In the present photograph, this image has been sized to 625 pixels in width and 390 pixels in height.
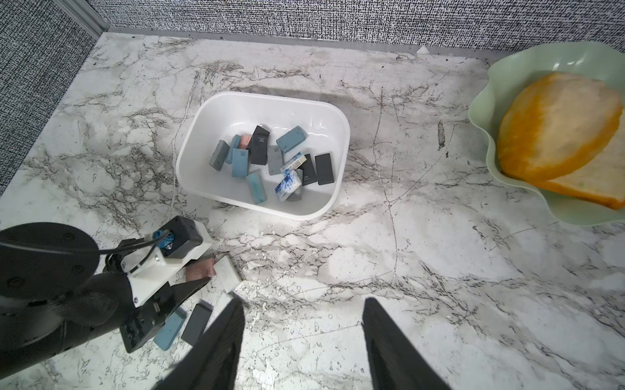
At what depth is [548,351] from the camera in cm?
25.0

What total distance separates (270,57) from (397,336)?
0.50m

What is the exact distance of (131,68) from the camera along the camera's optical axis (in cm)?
51.9

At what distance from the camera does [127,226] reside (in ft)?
1.28

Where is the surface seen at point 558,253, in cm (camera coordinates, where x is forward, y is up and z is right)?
(27.6, -7.6, 32.0)

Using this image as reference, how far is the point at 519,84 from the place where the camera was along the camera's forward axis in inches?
12.10

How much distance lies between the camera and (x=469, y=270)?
0.29 metres

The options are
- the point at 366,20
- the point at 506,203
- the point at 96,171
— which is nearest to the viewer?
the point at 506,203

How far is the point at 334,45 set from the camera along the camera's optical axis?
43.1 cm

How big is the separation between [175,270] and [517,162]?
0.42 metres

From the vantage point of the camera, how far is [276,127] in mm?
389

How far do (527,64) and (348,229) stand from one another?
0.32 meters

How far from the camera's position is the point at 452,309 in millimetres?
276

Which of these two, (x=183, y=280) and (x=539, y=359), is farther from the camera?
(x=183, y=280)

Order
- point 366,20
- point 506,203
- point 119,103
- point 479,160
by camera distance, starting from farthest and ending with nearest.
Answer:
point 119,103
point 366,20
point 479,160
point 506,203

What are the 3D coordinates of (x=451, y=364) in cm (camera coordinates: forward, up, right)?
(26.0, -19.4, 17.5)

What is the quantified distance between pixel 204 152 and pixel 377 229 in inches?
11.90

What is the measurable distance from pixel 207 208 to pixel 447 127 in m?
0.41

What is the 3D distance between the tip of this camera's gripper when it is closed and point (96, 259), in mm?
186

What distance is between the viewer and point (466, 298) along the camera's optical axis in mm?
277

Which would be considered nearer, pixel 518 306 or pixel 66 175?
pixel 518 306

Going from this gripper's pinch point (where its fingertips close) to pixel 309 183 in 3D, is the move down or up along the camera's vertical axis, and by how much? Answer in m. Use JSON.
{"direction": "up", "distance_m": 0.059}

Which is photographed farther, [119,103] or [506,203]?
[119,103]

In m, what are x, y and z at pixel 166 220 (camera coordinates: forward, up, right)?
(0.380, -0.051, -0.239)

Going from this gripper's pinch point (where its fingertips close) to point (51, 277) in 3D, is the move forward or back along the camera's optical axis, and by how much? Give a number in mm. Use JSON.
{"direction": "forward", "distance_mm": 57}

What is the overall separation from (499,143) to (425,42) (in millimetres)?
211

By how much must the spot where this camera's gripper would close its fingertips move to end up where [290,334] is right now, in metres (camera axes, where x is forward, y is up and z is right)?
(0.201, -0.133, -0.020)
